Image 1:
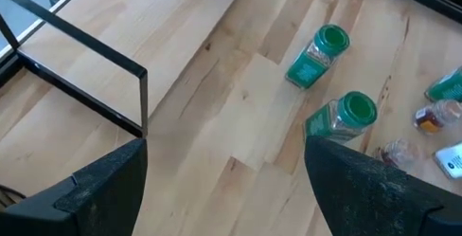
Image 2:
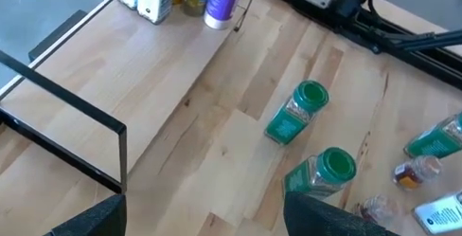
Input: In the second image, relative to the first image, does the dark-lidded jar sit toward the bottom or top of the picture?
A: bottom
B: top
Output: A
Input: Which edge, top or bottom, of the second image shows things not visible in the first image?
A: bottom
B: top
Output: B
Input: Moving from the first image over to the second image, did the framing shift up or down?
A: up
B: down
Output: A
